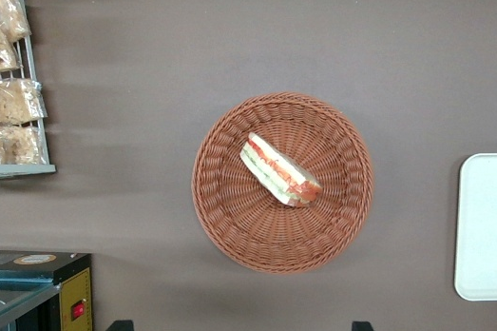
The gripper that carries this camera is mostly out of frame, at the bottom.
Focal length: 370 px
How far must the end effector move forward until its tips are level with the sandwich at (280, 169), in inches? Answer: approximately 15.4 inches
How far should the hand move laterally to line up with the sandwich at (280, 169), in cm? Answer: right 2.5 centimeters
